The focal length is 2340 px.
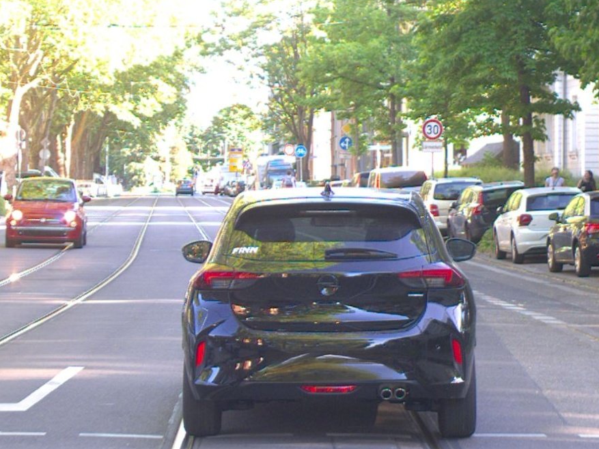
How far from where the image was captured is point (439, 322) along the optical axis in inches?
498

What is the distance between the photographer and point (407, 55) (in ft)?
259

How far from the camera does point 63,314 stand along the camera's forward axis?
80.3 feet

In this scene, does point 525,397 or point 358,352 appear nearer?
point 358,352

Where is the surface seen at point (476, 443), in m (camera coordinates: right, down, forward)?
(0.99, 1.22, 13.13)

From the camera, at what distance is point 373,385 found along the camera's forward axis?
12.6 metres

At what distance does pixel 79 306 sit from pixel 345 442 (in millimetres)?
12793

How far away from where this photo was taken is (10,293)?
28.2 m

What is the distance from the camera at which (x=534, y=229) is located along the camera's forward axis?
4533cm

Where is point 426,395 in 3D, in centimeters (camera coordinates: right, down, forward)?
(70, 94, 1291)

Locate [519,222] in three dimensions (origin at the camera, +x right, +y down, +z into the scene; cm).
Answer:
(443, -5, 4729)

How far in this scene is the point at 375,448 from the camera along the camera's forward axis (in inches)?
510

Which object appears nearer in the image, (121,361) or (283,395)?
(283,395)

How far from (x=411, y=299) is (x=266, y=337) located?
82 cm

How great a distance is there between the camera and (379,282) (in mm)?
12659

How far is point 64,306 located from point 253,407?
41.6 ft

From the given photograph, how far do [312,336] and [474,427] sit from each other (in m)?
1.09

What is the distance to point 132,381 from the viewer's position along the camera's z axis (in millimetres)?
16723

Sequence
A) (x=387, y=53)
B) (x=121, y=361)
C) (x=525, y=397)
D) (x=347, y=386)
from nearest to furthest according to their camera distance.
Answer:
1. (x=347, y=386)
2. (x=525, y=397)
3. (x=121, y=361)
4. (x=387, y=53)

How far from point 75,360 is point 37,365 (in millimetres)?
706

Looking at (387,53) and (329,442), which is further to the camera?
(387,53)

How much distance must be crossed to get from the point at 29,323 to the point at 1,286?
22.7ft

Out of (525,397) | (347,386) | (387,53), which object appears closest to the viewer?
(347,386)
